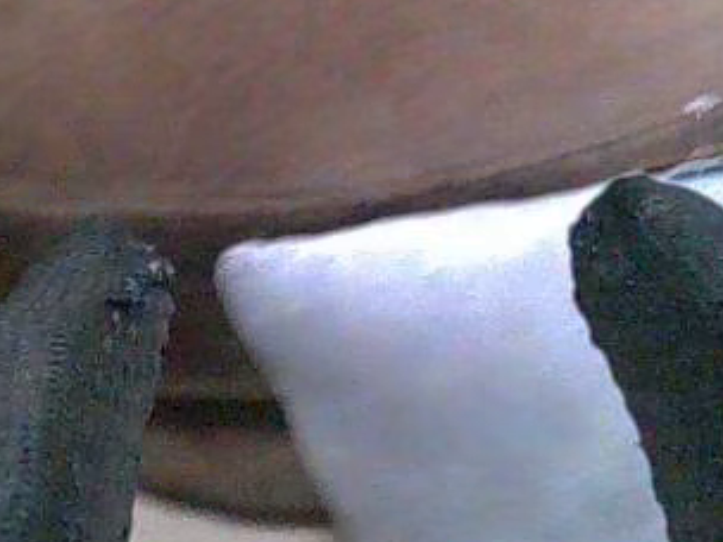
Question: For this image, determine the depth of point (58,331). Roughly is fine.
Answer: 77mm or so.

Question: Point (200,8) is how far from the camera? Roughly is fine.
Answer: 418mm.

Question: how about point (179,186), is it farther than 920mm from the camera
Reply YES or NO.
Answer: NO

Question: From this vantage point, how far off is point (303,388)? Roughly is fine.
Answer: 370mm, roughly.

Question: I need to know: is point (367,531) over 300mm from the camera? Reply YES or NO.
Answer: YES

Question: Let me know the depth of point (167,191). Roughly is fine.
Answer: Close to 400mm.

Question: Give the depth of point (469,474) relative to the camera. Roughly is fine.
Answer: About 363mm from the camera.

